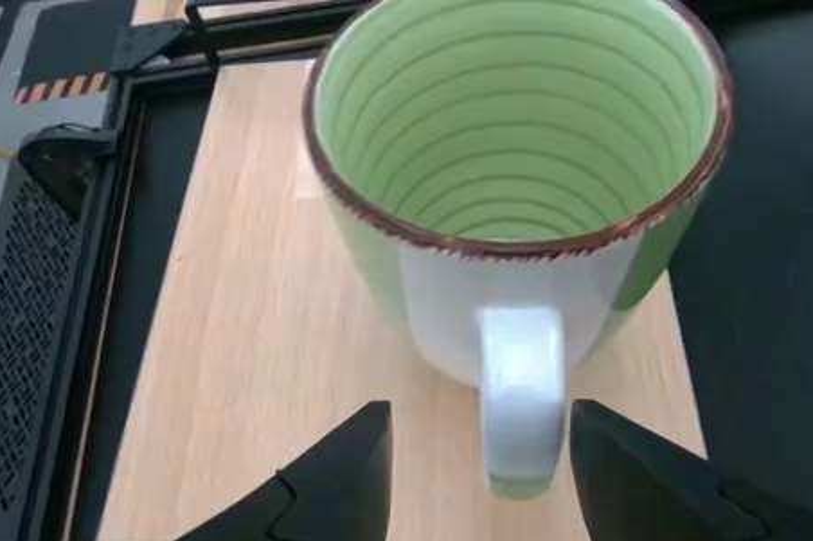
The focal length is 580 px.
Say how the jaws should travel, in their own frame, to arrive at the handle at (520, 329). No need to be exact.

right by 1 centimetre, up by 2 centimetres, forward by 0 centimetres

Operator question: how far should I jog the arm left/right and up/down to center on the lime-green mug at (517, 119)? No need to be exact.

right by 1 centimetre, up by 6 centimetres

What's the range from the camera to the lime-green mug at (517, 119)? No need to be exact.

16 centimetres

